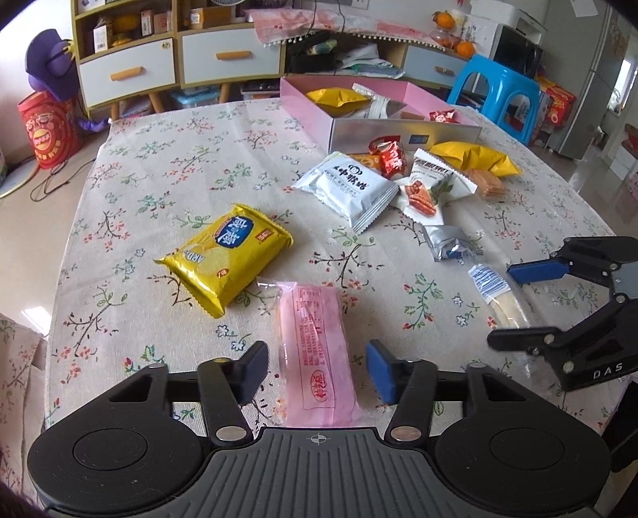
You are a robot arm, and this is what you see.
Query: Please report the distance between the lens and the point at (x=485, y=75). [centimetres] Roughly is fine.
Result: 90 cm
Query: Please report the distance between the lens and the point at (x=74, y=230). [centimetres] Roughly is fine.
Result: 22 cm
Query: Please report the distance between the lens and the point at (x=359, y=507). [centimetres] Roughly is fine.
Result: 4 cm
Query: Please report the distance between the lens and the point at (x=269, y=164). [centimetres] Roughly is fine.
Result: 30 cm
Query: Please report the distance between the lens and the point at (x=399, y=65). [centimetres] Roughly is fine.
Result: 105 cm
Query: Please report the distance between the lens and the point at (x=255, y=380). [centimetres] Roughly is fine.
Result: 11 cm
